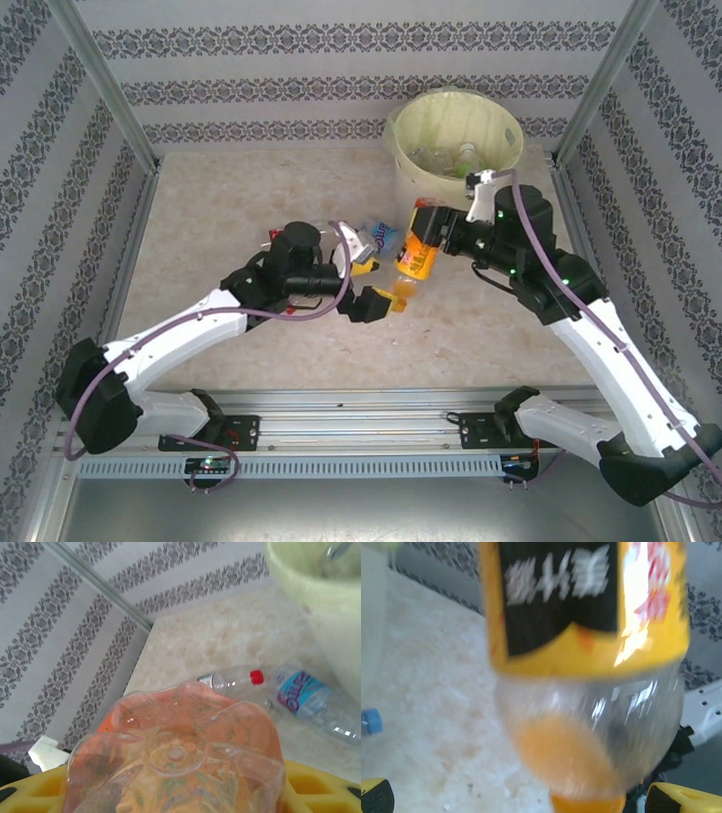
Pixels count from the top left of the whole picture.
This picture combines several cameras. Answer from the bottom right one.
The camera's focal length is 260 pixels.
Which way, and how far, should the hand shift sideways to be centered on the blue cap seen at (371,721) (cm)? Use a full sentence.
The left-right offset of the blue cap seen at (371,721) with respect to the end effector is 17.9cm left.
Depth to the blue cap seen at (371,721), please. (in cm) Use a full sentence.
The distance from the camera to the blue cap seen at (371,721) is 30.7cm.
